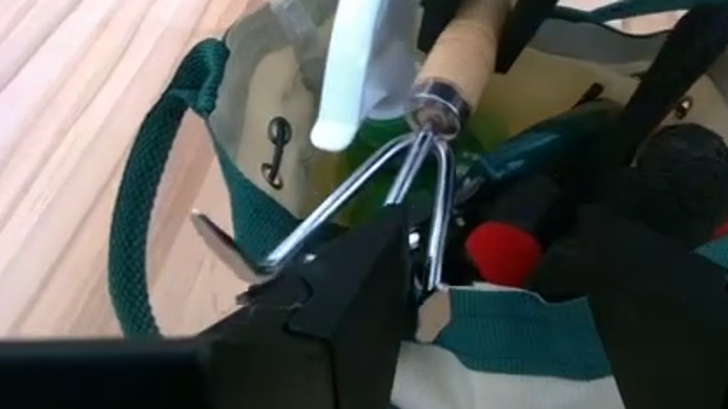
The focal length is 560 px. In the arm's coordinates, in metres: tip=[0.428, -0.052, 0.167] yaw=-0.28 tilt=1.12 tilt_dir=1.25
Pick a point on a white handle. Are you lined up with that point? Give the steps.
White handle: pixel (370, 12)
Going straight down, the gripper lands at: (478, 313)
Gap right in the picture ≈ -0.031 m
Gap up in the picture ≈ 0.076 m
Picture right, in the arm's axes = (cos(yaw), sin(yaw)) = (cos(-0.28), sin(-0.28)) = (0.961, -0.276)
Picture up, in the arm's axes = (-sin(yaw), cos(yaw)) = (0.276, 0.961)
Move = gap right × picture right + gap up × picture up = -0.031 × (0.961, -0.276) + 0.076 × (0.276, 0.961) = (-0.009, 0.082) m
New position = tip + move = (0.428, -0.052) + (-0.009, 0.082) = (0.419, 0.030) m
Length of the move = √((-0.009)² + 0.082²) = 0.082 m
Lined up (within 0.02 m)? 0.082 ≥ 0.02, so no
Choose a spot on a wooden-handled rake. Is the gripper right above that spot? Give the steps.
Wooden-handled rake: pixel (460, 47)
Going straight down, the gripper lands at: (478, 313)
Gap right in the picture ≈ -0.007 m
Gap up in the picture ≈ 0.052 m
Picture right, in the arm's axes = (cos(yaw), sin(yaw)) = (cos(-0.28), sin(-0.28)) = (0.961, -0.276)
Picture up, in the arm's axes = (-sin(yaw), cos(yaw)) = (0.276, 0.961)
Move = gap right × picture right + gap up × picture up = -0.007 × (0.961, -0.276) + 0.052 × (0.276, 0.961) = (0.008, 0.052) m
New position = tip + move = (0.428, -0.052) + (0.008, 0.052) = (0.436, 0.000) m
Length of the move = √(0.008² + 0.052²) = 0.053 m
Lined up (within 0.02 m)? 0.053 ≥ 0.02, so no
